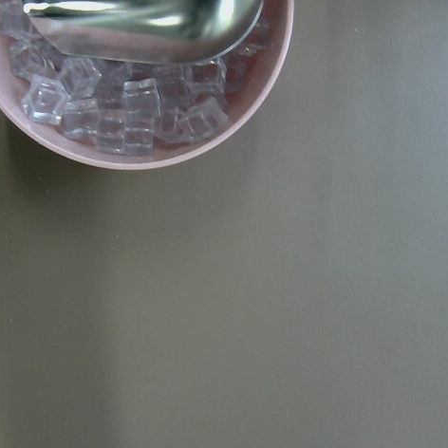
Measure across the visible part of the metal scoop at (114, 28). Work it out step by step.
True size ~ 13.4 cm
Opposite edges: (36, 28), (251, 28)
Size in the image = 251 - 36 = 215 px
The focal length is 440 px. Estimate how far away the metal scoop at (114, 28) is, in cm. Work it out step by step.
Distance from the camera = focal length * true size / size in the image = 440 * 13.4 / 215 = 27.4 cm
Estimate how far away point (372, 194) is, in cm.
36.3
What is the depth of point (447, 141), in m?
0.364
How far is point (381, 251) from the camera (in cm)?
36.3
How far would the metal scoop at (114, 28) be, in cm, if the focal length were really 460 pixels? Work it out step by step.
Distance from the camera = focal length * true size / size in the image = 460 * 13.4 / 215 = 28.7 cm
